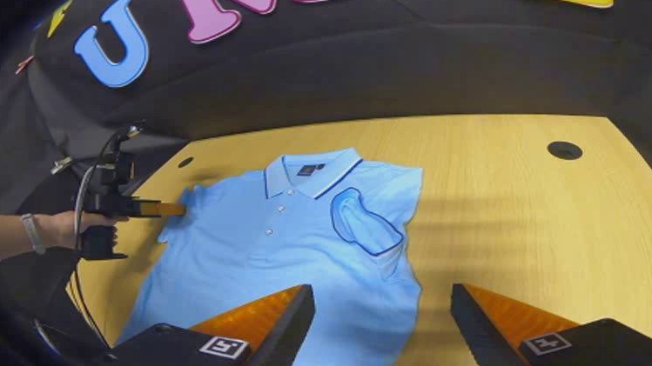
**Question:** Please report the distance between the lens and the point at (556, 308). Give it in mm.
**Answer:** The point at (556, 308) lies at roughly 176 mm from the camera.

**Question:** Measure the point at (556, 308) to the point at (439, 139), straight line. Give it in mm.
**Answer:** As the crow flies, the point at (556, 308) to the point at (439, 139) is 357 mm.

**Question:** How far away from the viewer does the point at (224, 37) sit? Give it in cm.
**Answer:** From where the picture was taken, the point at (224, 37) is about 42.2 cm away.

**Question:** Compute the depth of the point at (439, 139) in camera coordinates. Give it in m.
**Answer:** Along the camera's viewing axis, the point at (439, 139) is 0.446 m out.

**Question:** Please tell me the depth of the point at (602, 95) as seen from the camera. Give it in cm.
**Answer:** The estimated depth of the point at (602, 95) from the camera is 29.6 cm.

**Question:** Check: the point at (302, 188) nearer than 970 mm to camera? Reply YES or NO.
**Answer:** YES

